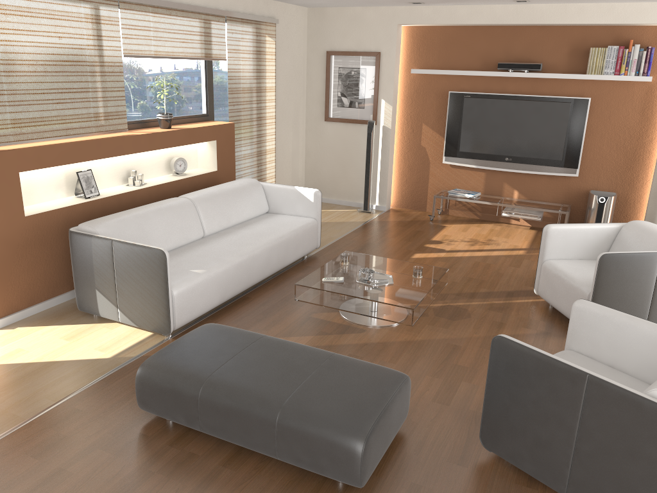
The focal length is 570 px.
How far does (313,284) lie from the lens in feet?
13.5

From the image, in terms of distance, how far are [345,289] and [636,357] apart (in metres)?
1.88

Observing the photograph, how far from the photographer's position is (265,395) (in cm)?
265

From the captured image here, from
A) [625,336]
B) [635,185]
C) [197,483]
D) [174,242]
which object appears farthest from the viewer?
[635,185]

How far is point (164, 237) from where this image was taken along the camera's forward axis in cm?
446

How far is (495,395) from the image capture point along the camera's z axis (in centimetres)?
267

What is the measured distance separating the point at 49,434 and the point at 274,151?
4771mm

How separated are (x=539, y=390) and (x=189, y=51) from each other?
4.44m

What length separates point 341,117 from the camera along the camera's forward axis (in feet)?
24.5

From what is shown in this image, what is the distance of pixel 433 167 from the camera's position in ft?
24.2

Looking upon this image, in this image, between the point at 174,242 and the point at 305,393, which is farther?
the point at 174,242

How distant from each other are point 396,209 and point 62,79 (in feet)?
14.8

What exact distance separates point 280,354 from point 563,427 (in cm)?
140

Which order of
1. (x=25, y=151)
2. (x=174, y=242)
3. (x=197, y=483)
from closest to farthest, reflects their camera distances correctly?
(x=197, y=483), (x=25, y=151), (x=174, y=242)

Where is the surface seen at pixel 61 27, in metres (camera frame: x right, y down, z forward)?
(-1.94, -1.59, 4.13)

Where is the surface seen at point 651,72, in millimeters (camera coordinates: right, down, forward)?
(3438, -1847, 6054)

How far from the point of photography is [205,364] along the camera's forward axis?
2.89 m

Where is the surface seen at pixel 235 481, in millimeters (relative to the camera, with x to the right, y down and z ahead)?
(-424, 1067, 2582)

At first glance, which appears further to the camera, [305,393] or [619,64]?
[619,64]

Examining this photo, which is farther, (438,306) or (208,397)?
(438,306)

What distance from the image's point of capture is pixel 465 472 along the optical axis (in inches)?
106

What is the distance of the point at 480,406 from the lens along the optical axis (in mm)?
3217

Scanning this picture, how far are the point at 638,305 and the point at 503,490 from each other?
210 cm
